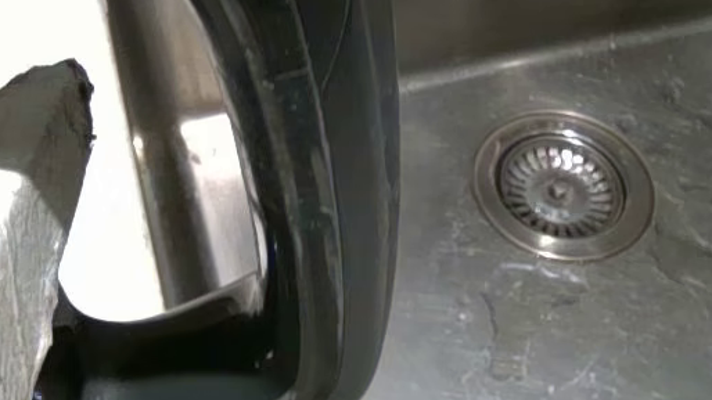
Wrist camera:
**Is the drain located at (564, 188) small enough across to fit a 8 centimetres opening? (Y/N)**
N

